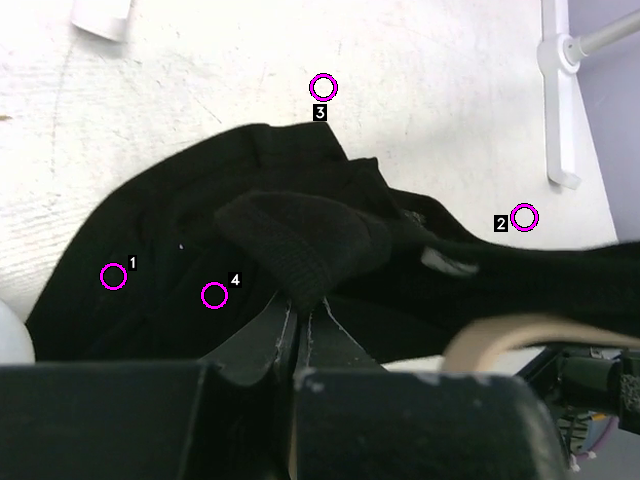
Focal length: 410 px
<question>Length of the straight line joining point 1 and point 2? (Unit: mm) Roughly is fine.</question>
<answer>~454 millimeters</answer>
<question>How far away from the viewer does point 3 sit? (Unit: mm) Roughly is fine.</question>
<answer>~351 millimeters</answer>
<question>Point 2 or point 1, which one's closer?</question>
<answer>Point 1</answer>
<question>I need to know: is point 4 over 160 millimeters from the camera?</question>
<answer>Yes</answer>
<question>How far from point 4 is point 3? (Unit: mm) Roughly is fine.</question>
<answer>~201 millimeters</answer>
